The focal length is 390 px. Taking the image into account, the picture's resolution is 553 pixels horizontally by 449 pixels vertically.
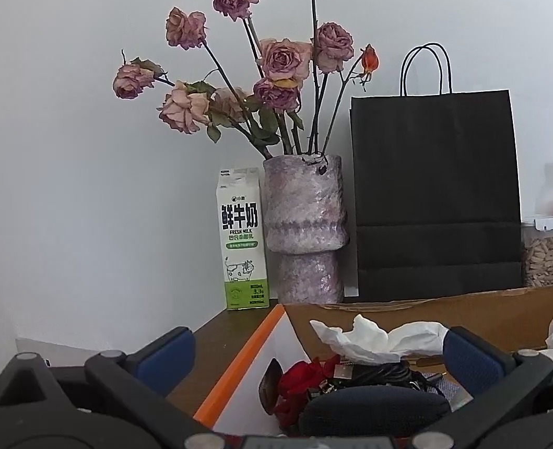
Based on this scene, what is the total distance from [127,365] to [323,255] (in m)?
0.506

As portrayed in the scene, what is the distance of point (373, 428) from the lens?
145 millimetres

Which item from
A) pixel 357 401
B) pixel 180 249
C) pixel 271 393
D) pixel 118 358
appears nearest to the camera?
pixel 118 358

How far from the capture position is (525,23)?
558 millimetres

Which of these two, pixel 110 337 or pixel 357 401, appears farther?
pixel 110 337

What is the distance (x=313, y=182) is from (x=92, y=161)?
537 mm

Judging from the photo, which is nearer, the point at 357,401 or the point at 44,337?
the point at 357,401

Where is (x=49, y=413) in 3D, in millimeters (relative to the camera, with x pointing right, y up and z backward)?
(-46, -36, -61)

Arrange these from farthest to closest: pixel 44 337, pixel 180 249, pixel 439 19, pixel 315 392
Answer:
pixel 44 337 > pixel 180 249 > pixel 439 19 > pixel 315 392

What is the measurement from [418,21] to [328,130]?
27.3 centimetres

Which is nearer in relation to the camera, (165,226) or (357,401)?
(357,401)

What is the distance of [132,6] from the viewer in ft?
2.486

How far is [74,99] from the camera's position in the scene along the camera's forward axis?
81.4 centimetres

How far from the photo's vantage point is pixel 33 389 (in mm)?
80

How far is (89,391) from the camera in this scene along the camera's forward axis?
0.086 meters

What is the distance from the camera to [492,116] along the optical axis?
49.8cm

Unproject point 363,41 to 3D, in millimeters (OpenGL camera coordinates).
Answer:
(151, 334, -642)

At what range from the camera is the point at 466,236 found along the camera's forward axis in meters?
0.523

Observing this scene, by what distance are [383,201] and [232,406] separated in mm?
422

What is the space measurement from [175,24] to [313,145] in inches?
11.16

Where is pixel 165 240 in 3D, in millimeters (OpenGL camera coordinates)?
(-226, -32, -775)

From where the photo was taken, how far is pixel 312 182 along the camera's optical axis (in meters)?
0.572

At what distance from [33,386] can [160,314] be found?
75.2 cm
